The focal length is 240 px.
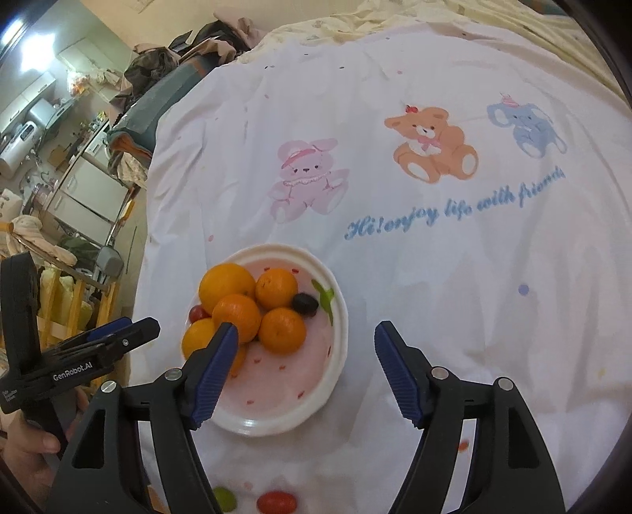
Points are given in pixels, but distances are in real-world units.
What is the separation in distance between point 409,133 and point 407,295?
0.206 m

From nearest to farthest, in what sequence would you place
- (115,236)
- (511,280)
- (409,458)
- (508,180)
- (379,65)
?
(409,458) < (511,280) < (508,180) < (379,65) < (115,236)

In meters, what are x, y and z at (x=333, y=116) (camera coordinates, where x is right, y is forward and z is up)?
(0.041, 0.328, 0.227)

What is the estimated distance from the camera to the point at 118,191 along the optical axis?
6.449 ft

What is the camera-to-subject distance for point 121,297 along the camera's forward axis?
4.434 ft

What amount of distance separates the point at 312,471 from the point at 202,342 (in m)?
0.155

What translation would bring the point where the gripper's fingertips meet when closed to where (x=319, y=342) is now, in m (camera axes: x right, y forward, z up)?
(0.011, 0.083, -0.036)

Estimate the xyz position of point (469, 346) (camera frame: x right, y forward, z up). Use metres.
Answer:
(0.129, 0.153, -0.066)

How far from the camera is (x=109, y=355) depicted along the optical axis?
11.4 cm

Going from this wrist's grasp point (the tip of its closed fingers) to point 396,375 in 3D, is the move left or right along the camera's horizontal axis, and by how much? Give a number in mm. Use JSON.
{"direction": "right", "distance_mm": 35}

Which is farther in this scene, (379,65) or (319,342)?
(379,65)

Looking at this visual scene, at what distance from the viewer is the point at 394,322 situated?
0.185 meters

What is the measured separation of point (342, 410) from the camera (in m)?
0.176

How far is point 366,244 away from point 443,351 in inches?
4.74

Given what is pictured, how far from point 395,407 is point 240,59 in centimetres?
92.8

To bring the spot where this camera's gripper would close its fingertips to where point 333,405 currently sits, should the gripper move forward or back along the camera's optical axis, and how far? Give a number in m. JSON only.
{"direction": "forward", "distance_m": 0.053}

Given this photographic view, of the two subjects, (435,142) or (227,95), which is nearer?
(435,142)

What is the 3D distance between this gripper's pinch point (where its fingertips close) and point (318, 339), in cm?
9.1

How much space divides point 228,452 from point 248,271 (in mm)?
205

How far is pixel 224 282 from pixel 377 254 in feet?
0.483

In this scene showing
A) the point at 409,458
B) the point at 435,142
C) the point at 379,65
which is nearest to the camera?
the point at 409,458

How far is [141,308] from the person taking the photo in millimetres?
306

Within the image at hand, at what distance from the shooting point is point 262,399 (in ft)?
0.680

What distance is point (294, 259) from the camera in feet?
0.804

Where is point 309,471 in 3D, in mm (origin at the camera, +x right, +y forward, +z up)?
(3, 154, -181)

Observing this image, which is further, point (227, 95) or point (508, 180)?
point (227, 95)

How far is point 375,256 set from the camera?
21.8cm
